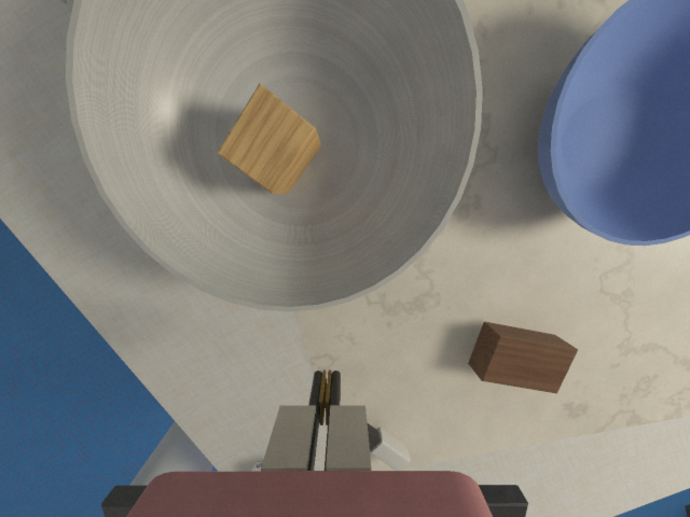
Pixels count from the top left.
Q1. camera to the plug at x=387, y=448 distance pls
Give it in cm.
A1. Roughly 23.4 centimetres.

Q2. Operator question: how far should I jog the arm left/right and up/down to center on the block at x=271, y=142? Give it in cm.
A2. Slide 2.9 centimetres to the left and 12.1 centimetres up.

Q3. Operator question: how far should I jog the arm left/right and up/down to center on the bowl at x=332, y=71? Give it in cm.
A3. Roughly 0.1 centimetres to the right and 17.3 centimetres up.

Q4. Left or right of the claw is pixel x=675, y=323?
A4. Easy: right.

Q5. Please say distance from gripper finger tip until the bowl at x=624, y=127. Give it in cm.
A5. Something like 26.7 centimetres.

Q6. In order to align with the block at x=521, y=358, should the arm translate left or right?
A6. Right, I think.

Q7. The gripper should point straight at the plug at x=387, y=448. How far must it move in each in-plane direction? Give it in cm.
A7. Move the gripper 4.8 centimetres to the right and 12.8 centimetres down.

